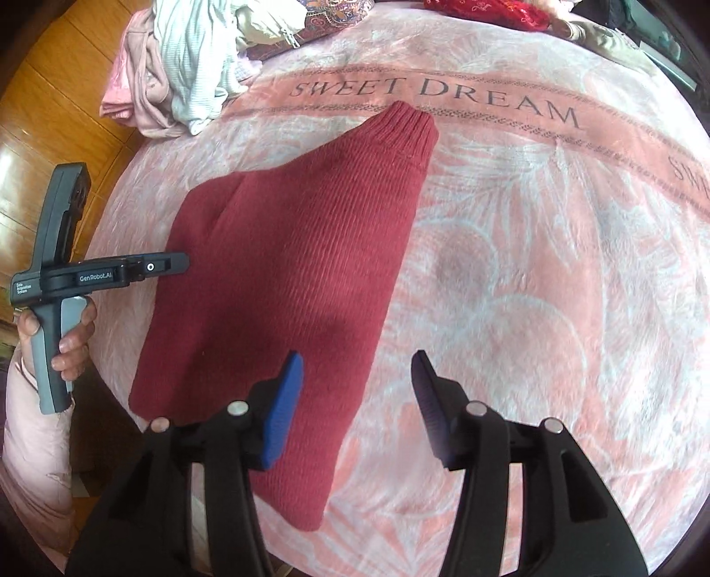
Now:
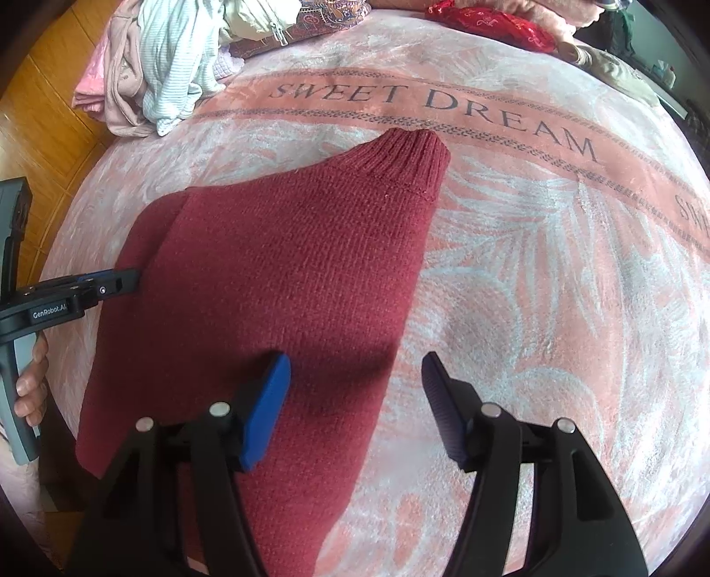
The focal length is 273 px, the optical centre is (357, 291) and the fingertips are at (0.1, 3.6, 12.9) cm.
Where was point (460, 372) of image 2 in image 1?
[447, 298]
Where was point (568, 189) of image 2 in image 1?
[544, 152]
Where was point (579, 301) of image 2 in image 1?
[552, 242]
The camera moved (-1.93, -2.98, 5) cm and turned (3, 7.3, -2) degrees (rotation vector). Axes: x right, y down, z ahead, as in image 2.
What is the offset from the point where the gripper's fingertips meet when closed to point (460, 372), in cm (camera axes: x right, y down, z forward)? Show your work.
Same point in image 1: (447, 298)
Lens distortion: too large to triangulate
Estimated depth ≈ 14.1 cm
Right of the camera ≈ 5.8 cm
Down from the camera ≈ 4.5 cm
From the fingertips = (right, down, depth) − fingertips = (5.8, 4.5, 14.1) − (0.1, 3.6, 12.9) = (5.7, 0.9, 1.2) cm
If I closed now, would that point be between the fingertips? no
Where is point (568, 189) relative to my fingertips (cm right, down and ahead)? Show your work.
Same point in image 1: (544, 152)
Lens distortion: noticeable, but triangulation still works here
Corrected for the turn = (544, 152) rotated by (-3, -7.3, 2) degrees = (497, 184)
Disparity in x = 497 − 568 = -71 px
Pixels from centre = 497 − 357 = 140 px
Depth = (focal length × move right − pixels from centre × move ahead) ÷ disparity = (273 × (-1.93) − 140 × 5) ÷ (-71) = (-526.89 − 700) ÷ (-71) = -1226.89 ÷ (-71) = 17.3 cm
Right of the camera ≈ 18.5 cm
Down from the camera ≈ -8.9 cm
From the fingertips = (right, down, depth) − fingertips = (18.5, -8.9, 17.3) − (0.1, 3.6, 12.9) = (18.4, -12.5, 4.4) cm
If I closed now, would that point be between the fingertips? no
